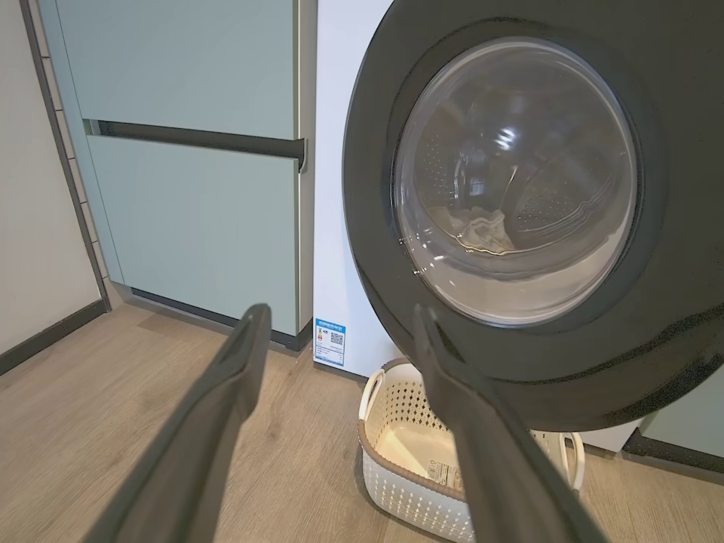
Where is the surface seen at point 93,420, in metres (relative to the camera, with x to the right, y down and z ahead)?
(-0.537, 0.299, 0.703)

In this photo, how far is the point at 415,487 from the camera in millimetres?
470

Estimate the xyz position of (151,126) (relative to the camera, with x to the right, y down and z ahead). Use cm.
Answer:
(-41.2, -28.4, 68.6)

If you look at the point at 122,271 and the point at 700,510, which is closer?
the point at 700,510

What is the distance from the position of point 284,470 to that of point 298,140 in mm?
554

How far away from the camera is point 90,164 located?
77.7cm

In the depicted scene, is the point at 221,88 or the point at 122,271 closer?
the point at 221,88

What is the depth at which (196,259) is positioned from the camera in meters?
0.80

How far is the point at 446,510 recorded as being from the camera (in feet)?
1.54

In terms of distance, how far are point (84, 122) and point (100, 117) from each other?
0.226 ft

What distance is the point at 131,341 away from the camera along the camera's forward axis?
3.015ft

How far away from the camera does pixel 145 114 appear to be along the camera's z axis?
65.6 cm

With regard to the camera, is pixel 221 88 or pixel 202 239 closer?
pixel 221 88

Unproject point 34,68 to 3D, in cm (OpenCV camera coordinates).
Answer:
(-65.8, -41.0, 66.8)

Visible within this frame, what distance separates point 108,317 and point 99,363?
0.21 meters

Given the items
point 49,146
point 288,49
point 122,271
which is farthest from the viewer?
point 122,271

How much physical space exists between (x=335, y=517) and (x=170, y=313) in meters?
0.74

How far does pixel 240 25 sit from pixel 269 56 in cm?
6.4

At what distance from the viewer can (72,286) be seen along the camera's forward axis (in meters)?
0.90

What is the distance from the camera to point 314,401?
759 mm

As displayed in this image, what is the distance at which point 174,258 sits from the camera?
0.82m

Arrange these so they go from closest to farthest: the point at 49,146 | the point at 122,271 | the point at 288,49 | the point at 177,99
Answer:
the point at 288,49 < the point at 177,99 < the point at 49,146 < the point at 122,271

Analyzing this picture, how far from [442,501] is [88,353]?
0.88m
